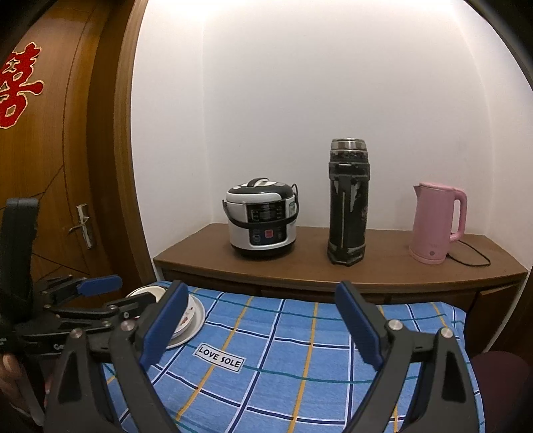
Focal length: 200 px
Before I do anything, I need to know how wide the rice cooker is. A rough figure will do.
approximately 20 centimeters
What's the straight distance from the rice cooker located at (x=262, y=209) over to the wooden sideboard located at (x=204, y=259)? A rough figure will do.
approximately 24 centimeters
distance from camera to the rice cooker? A rough figure will do.
approximately 54 centimeters
